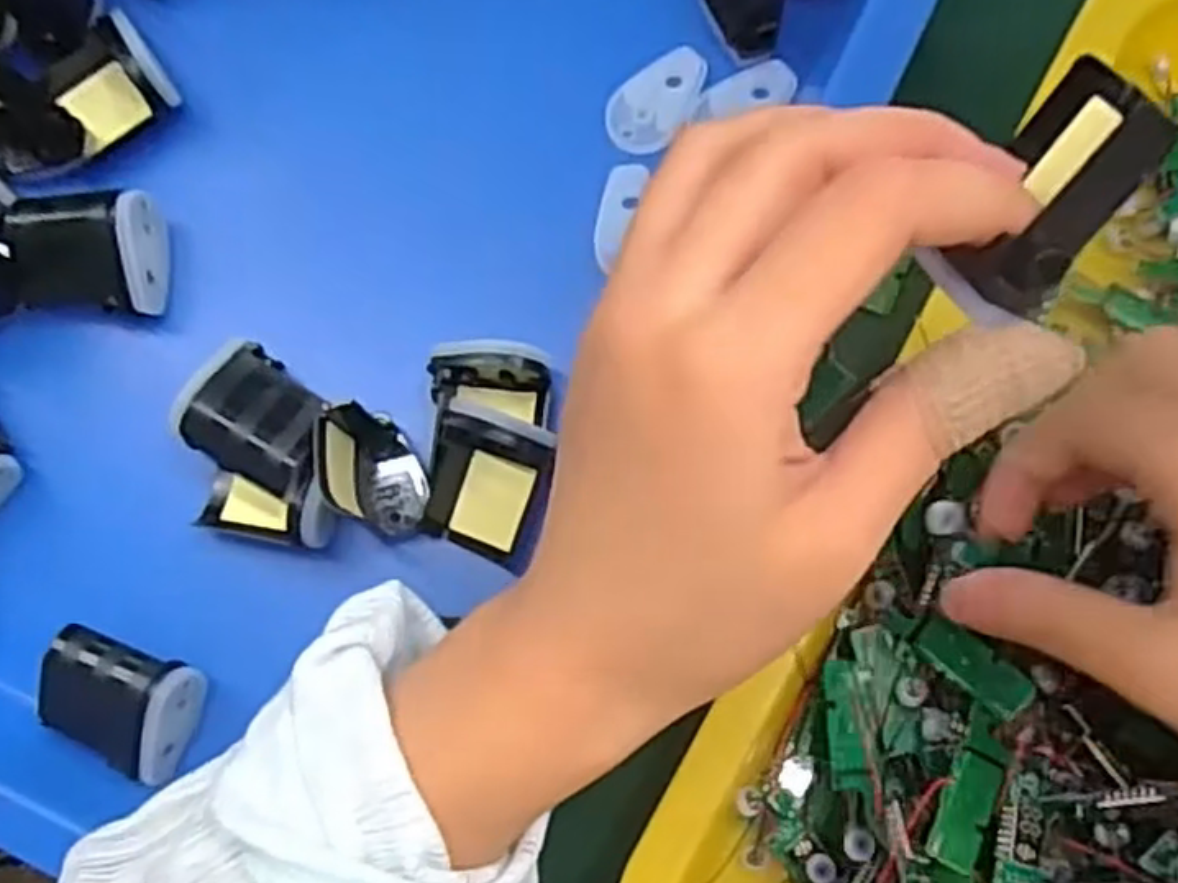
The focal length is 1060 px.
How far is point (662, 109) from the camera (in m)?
0.317
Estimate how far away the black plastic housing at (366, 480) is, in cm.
31.3
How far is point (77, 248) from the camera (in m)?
0.308
